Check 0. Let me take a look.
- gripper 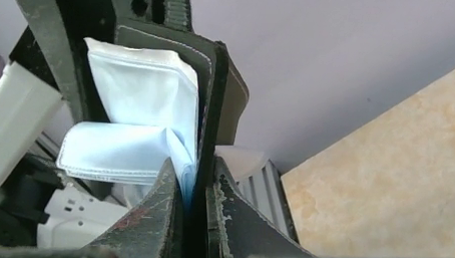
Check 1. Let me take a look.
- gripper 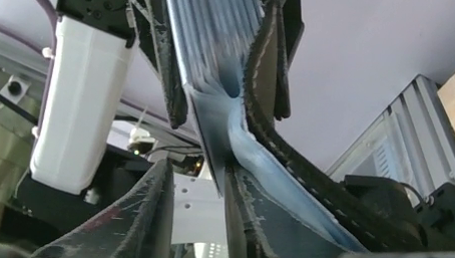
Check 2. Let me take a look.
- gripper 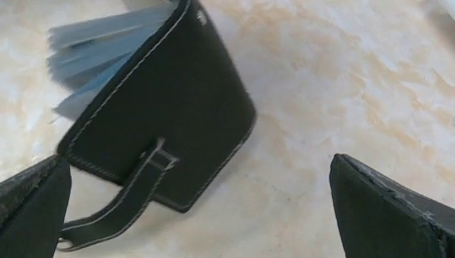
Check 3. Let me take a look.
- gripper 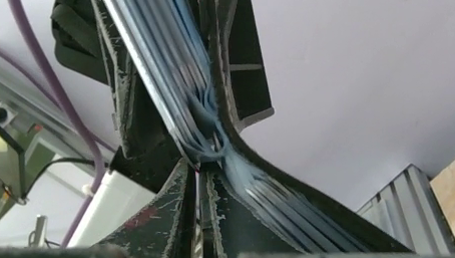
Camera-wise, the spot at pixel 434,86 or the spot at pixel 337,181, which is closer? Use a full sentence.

The nearer to the camera, of the spot at pixel 434,86 and the spot at pixel 337,181, is the spot at pixel 434,86.

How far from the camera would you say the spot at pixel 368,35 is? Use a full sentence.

The range from the camera to the spot at pixel 368,35 is 596mm.

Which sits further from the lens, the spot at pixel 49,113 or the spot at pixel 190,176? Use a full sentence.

Between the spot at pixel 49,113 and the spot at pixel 190,176, the one that lies farther from the camera is the spot at pixel 49,113.

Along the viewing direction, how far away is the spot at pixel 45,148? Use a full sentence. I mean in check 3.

Along the camera's viewing axis, the spot at pixel 45,148 is 751mm out.

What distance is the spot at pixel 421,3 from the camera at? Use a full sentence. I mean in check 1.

The photo places the spot at pixel 421,3 at a depth of 600mm.

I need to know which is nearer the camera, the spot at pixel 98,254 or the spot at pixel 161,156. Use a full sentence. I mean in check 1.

From the camera's viewpoint, the closer of the spot at pixel 98,254 and the spot at pixel 161,156 is the spot at pixel 98,254.

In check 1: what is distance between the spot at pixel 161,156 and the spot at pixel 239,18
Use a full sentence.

The 3D distance between the spot at pixel 161,156 and the spot at pixel 239,18 comes to 705mm.

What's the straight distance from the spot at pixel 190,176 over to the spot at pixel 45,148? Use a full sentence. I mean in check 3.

distance from the spot at pixel 190,176 to the spot at pixel 45,148 is roughly 702mm

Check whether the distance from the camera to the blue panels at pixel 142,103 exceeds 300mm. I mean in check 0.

no

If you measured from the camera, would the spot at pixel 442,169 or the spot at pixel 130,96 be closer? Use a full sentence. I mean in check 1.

Between the spot at pixel 442,169 and the spot at pixel 130,96, the one that comes first in depth is the spot at pixel 442,169.

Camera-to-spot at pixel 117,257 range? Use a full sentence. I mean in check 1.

Relative to the camera, the spot at pixel 117,257 sits at a depth of 66mm.

